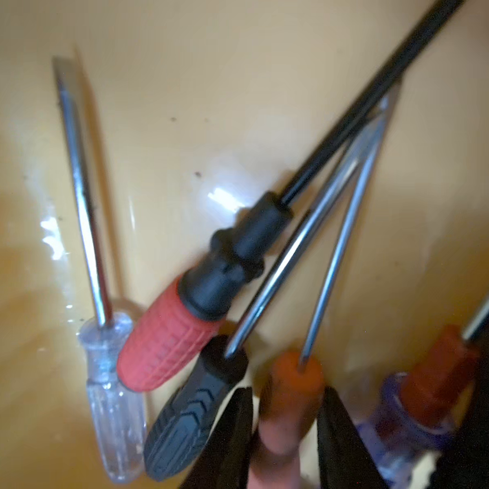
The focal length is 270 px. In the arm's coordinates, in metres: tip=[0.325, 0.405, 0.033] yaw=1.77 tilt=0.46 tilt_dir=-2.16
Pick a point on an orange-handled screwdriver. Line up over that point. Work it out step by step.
Orange-handled screwdriver: pixel (290, 382)
Going straight down, the gripper lands at: (277, 401)
Error right in the image ≈ 0.007 m
Error up in the image ≈ 0.013 m
Image right, in the arm's axes = (cos(yaw), sin(yaw)) = (cos(1.77), sin(1.77)) = (-0.198, 0.980)
Image up, in the arm's axes = (-sin(yaw), cos(yaw)) = (-0.980, -0.198)
Move = error right × image right + error up × image up = 0.007 × (-0.198, 0.980) + 0.013 × (-0.980, -0.198) = (-0.014, 0.004) m
Goal = tip + move = (0.325, 0.405) + (-0.014, 0.004) = (0.311, 0.409) m
Distance to move = √((-0.014)² + 0.004²) = 0.015 m
Lined up to begin with (within 0.02 m)? 0.015 < 0.02, so yes
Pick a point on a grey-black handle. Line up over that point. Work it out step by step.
Grey-black handle: pixel (190, 416)
Going straight down, the gripper lands at: (277, 401)
Error right in the image ≈ -0.024 m
Error up in the image ≈ 0.001 m
Image right, in the arm's axes = (cos(yaw), sin(yaw)) = (cos(1.77), sin(1.77)) = (-0.198, 0.980)
Image up, in the arm's axes = (-sin(yaw), cos(yaw)) = (-0.980, -0.198)
Move = error right × image right + error up × image up = -0.024 × (-0.198, 0.980) + 0.001 × (-0.980, -0.198) = (0.004, -0.024) m
Goal = tip + move = (0.325, 0.405) + (0.004, -0.024) = (0.329, 0.381) m
Distance to move = √(0.004² + (-0.024)²) = 0.024 m
Lined up to begin with (within 0.02 m)? 0.024 ≥ 0.02, so no
